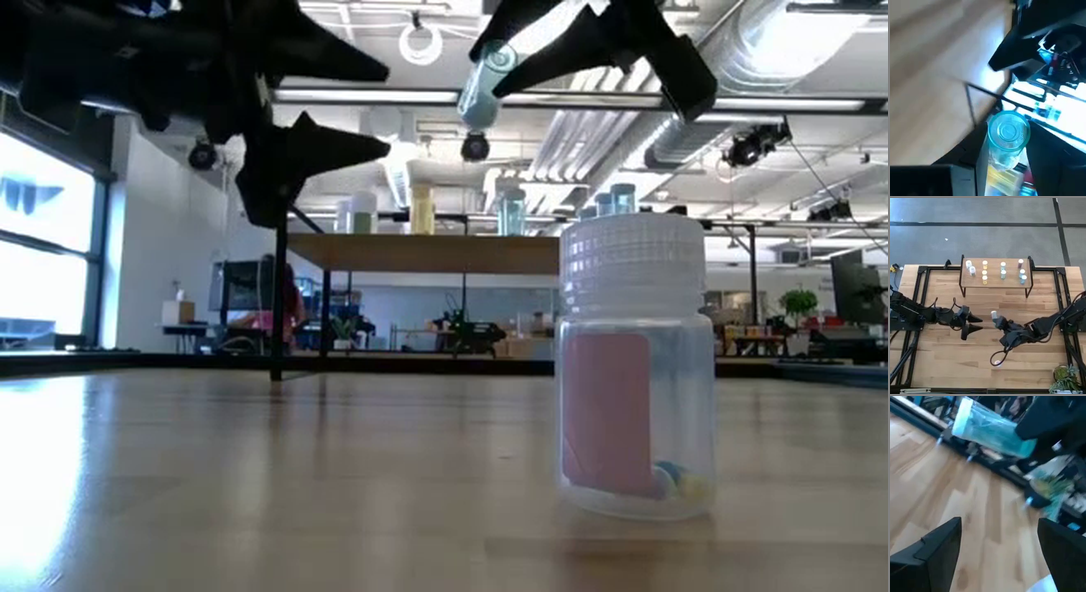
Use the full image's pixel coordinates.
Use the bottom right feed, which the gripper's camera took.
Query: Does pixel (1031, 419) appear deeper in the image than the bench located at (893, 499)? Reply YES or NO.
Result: NO
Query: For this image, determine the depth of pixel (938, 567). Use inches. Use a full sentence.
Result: Pixel (938, 567) has a depth from the camera of 2.6 inches.
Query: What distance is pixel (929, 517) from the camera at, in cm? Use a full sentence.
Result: Along the camera's viewing axis, pixel (929, 517) is 30.4 centimeters out.
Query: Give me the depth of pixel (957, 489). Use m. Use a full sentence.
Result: Pixel (957, 489) appears at a camera distance of 0.410 meters.
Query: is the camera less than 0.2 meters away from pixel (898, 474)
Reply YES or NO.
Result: NO
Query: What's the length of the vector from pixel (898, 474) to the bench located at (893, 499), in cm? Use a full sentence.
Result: Measured in 3D, the distance from pixel (898, 474) to the bench located at (893, 499) is 7.2 centimeters.
